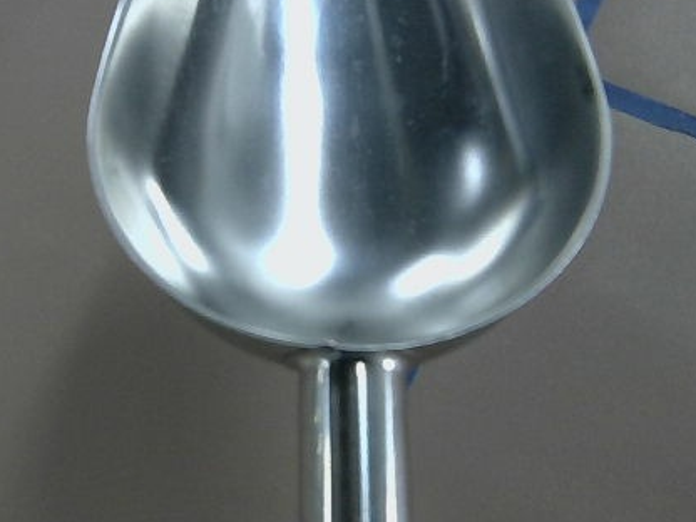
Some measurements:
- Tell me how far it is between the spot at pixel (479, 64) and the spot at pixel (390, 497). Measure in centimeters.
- Approx. 9.9 cm
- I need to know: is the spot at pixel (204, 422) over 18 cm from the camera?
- Yes
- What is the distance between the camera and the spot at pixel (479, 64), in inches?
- Approx. 6.8 in
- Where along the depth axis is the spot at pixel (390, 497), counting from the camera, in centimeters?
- Approx. 11.4 cm
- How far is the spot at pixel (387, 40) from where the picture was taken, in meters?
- Approx. 0.173 m
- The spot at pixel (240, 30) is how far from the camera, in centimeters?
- Approx. 17.1 cm
